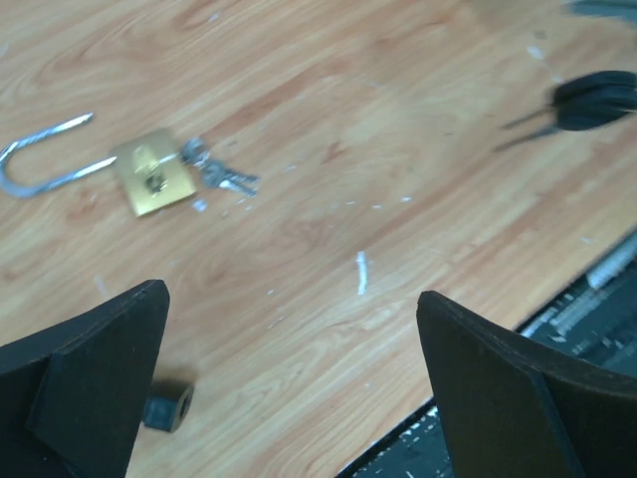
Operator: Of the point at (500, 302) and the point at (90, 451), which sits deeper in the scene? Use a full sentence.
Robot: From the camera's viewpoint, the farther of the point at (500, 302) and the point at (90, 451) is the point at (500, 302).
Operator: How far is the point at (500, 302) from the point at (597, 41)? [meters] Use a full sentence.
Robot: distance from the point at (500, 302) to the point at (597, 41) is roughly 0.270 m
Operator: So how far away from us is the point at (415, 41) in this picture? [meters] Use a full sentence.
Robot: From the lens, the point at (415, 41) is about 0.383 m away.
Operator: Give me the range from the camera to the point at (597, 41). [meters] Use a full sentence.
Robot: In camera coordinates, the point at (597, 41) has a depth of 0.419 m.
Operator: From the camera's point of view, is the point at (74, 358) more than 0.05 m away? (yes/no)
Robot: Yes.
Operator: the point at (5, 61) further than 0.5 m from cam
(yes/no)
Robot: No.
